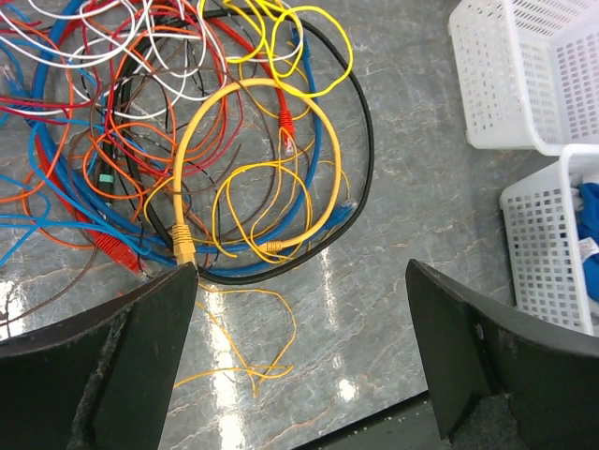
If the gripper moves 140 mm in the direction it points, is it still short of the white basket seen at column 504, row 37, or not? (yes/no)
yes
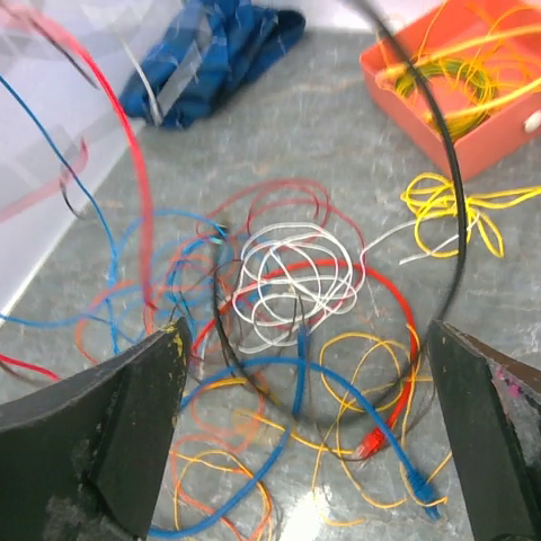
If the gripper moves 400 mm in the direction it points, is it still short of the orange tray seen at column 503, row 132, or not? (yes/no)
no
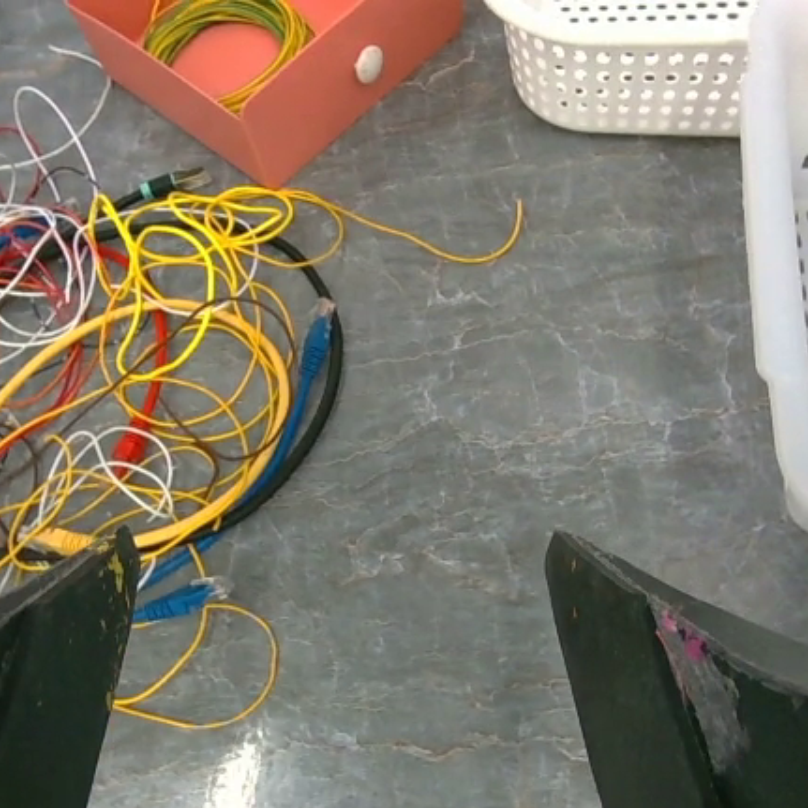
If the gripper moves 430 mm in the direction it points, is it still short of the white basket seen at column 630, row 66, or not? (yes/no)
no
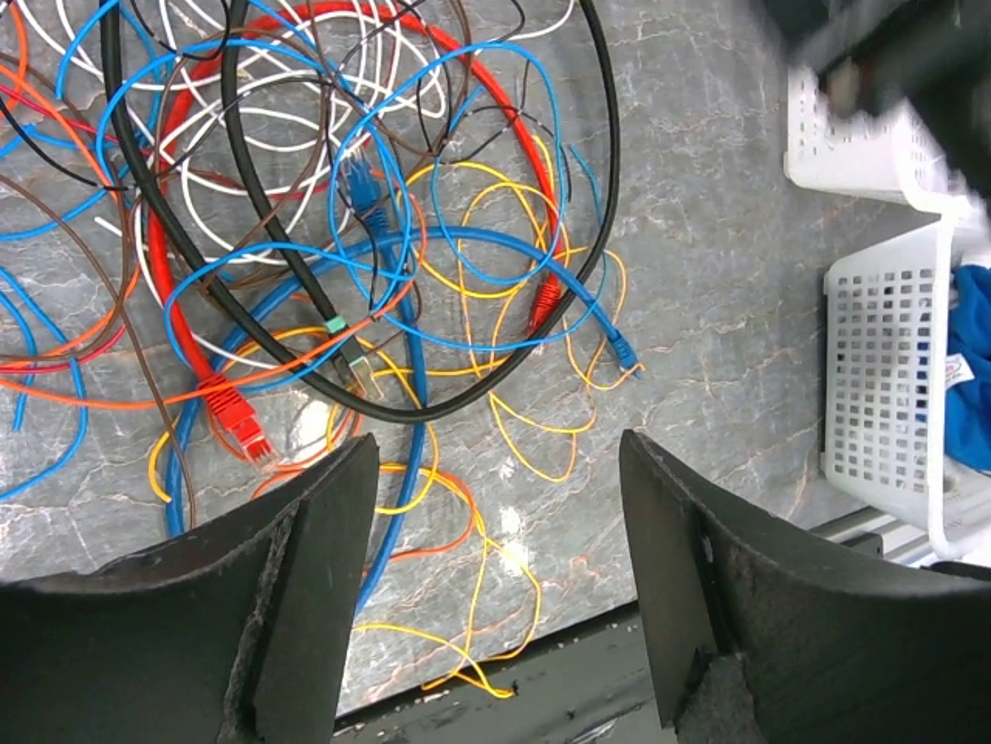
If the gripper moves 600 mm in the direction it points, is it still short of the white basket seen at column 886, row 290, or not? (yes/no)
no
